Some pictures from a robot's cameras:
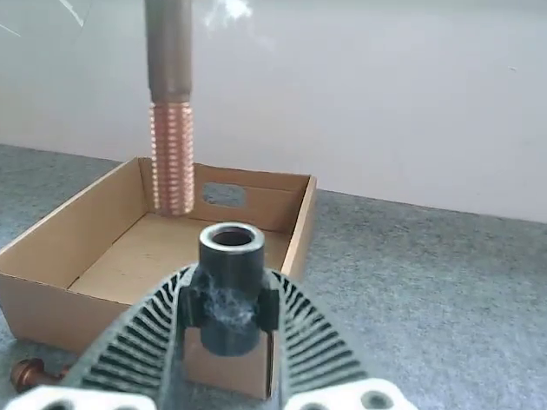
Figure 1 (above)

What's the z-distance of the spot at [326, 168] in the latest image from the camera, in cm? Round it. 47
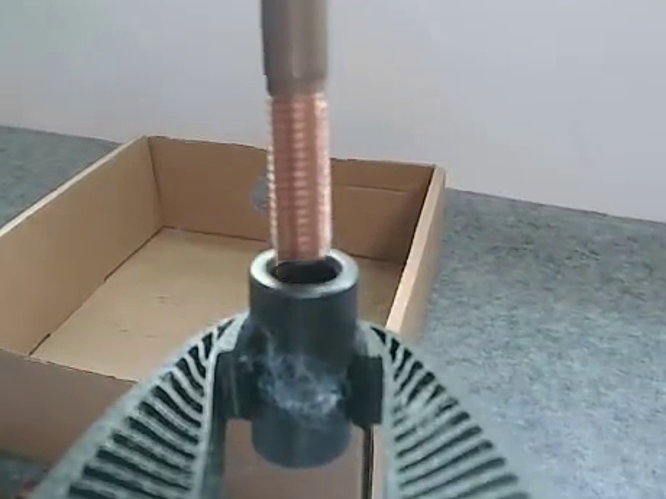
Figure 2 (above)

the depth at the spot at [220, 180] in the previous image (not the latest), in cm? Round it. 39
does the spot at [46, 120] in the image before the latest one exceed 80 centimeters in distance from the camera No.
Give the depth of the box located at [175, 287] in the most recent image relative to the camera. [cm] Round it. 39
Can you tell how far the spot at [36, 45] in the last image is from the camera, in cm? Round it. 55
